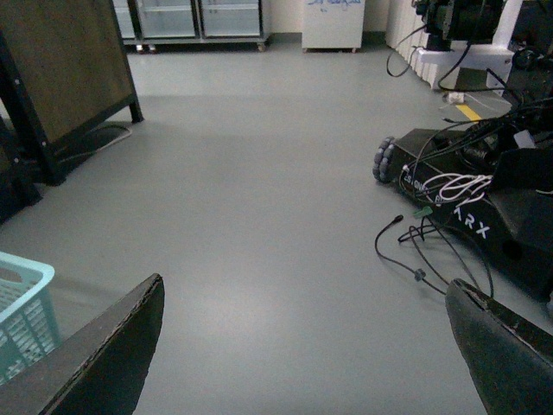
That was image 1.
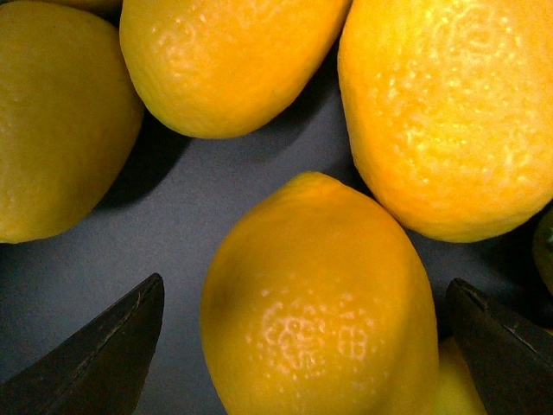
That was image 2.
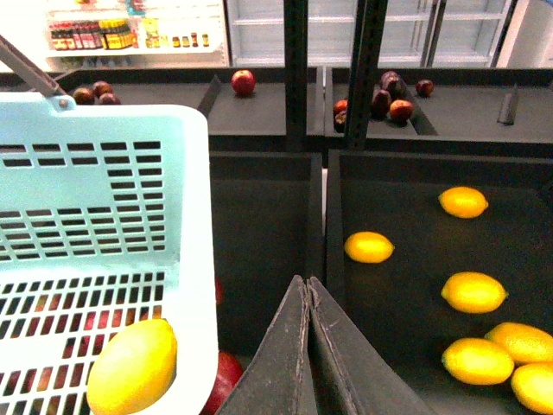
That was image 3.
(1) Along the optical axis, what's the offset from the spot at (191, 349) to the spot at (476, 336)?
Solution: 34cm
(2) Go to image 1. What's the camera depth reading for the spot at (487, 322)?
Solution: 8cm
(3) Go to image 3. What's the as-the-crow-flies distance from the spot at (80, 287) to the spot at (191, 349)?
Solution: 29cm
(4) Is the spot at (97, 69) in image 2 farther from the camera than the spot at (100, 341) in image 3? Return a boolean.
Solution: false
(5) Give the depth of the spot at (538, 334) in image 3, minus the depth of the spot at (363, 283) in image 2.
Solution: 39cm
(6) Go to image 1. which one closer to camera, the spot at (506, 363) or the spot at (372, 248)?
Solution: the spot at (506, 363)
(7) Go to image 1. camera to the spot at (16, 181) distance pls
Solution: 106cm
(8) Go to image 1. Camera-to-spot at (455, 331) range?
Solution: 10cm
